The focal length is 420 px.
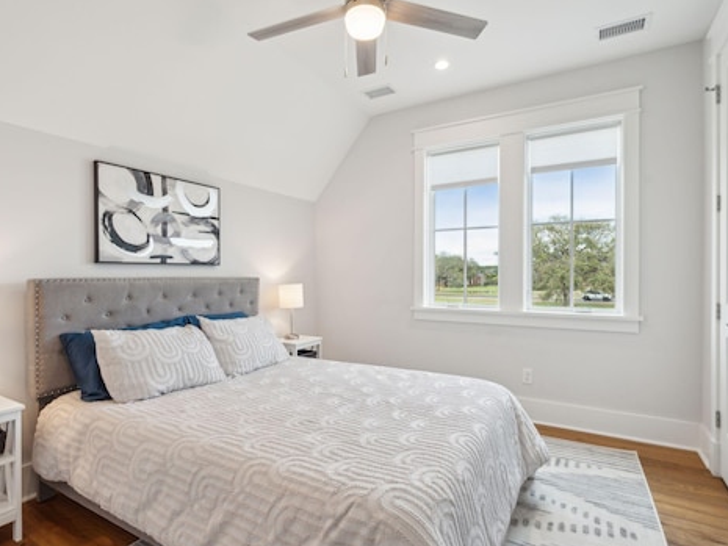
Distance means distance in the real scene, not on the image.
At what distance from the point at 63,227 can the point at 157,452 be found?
1.65 metres

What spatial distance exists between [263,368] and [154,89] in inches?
78.1

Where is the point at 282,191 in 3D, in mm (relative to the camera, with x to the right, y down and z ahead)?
(-822, -817, 4247)

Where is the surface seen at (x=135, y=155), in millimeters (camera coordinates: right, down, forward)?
(-1600, -819, 2945)

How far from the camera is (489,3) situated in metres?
2.56

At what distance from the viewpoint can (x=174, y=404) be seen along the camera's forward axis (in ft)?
6.97

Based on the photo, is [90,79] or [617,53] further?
[617,53]

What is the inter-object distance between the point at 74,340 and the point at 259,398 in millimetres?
1122

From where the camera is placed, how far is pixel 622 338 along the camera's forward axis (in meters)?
3.23

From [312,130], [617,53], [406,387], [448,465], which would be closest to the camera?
[448,465]

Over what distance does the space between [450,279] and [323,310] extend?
58.2 inches

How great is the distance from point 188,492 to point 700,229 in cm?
354

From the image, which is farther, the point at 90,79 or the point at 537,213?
the point at 537,213

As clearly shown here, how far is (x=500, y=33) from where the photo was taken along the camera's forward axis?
288cm

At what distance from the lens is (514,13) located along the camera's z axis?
2.65m

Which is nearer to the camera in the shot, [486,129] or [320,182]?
[486,129]

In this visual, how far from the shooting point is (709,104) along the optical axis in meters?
2.83

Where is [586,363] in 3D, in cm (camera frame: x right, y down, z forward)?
(176, 72, 335)

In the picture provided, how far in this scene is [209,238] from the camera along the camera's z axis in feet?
11.3

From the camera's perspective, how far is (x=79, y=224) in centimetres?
264

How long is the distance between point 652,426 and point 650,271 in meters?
1.15

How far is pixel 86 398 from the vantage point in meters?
2.23

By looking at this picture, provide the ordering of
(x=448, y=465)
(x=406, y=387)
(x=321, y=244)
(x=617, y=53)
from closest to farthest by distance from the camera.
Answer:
1. (x=448, y=465)
2. (x=406, y=387)
3. (x=617, y=53)
4. (x=321, y=244)
